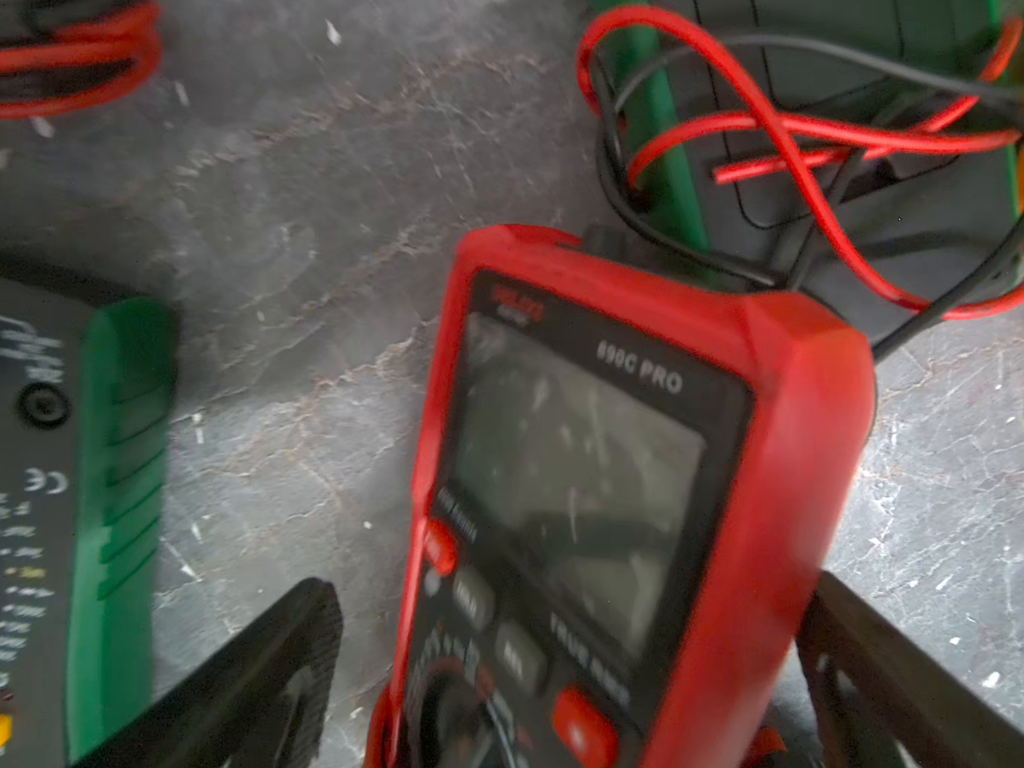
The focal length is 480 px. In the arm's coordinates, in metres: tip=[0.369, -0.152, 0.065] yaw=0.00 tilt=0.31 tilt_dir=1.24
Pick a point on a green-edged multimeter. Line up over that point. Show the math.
Green-edged multimeter: pixel (28, 358)
Spot straight below the gripper: (564, 607)
Offset right in the picture ≈ -0.113 m
Offset up in the picture ≈ 0.044 m
Picture right, in the arm's axes = (cos(yaw), sin(yaw)) = (cos(0.00), sin(0.00)) = (1.000, 0.000)
Picture up, in the arm's axes = (-sin(yaw), cos(yaw)) = (0.000, 1.000)
Move = offset right × picture right + offset up × picture up = -0.113 × (1.000, 0.000) + 0.044 × (0.000, 1.000) = (-0.113, 0.044) m
Goal = tip + move = (0.369, -0.152) + (-0.113, 0.044) = (0.256, -0.108) m
Length of the move = √((-0.113)² + 0.044²) = 0.121 m
Lined up before moving (within 0.02 m)? 0.121 ≥ 0.02, so no
